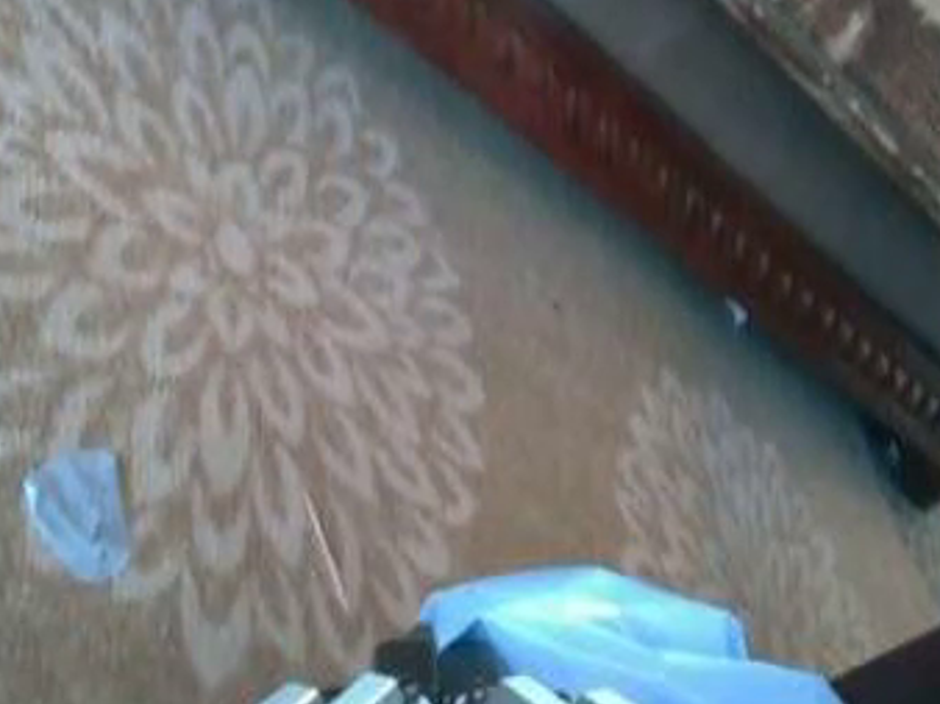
Quick check: the small blue scrap at (76,513) wider than 2 cm? Write 1 for yes and 0 for no.
1
What is the distance between the camera and the small blue scrap at (76,513)? Reply in plain English.
Roughly 46.4 cm.
